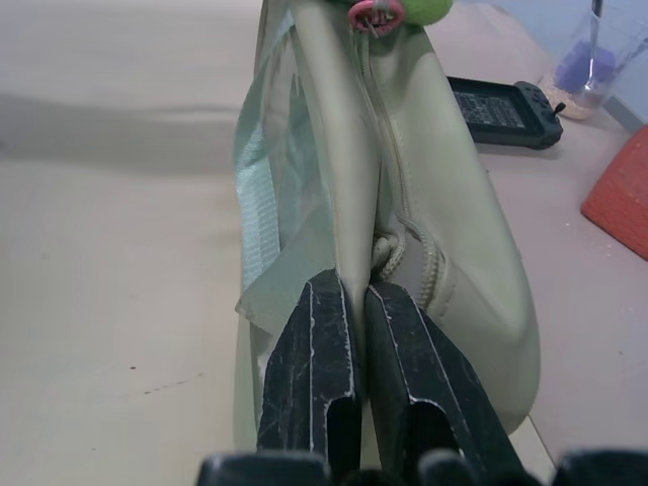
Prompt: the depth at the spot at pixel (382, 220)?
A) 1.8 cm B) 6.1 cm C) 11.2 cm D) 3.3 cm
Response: C

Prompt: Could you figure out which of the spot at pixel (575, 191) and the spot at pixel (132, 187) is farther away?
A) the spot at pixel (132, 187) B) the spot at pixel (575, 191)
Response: B

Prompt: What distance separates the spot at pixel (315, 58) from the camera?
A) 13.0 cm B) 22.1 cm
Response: A

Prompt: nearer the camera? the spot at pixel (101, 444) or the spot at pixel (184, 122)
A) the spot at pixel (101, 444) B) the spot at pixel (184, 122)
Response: A

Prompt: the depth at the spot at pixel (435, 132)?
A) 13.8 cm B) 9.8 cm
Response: A

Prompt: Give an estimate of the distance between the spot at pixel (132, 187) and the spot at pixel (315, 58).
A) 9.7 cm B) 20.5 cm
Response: B

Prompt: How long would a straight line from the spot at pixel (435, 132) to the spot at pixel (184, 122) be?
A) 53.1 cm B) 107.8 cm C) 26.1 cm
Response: C

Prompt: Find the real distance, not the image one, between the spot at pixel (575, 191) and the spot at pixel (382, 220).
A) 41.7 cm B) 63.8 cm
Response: A

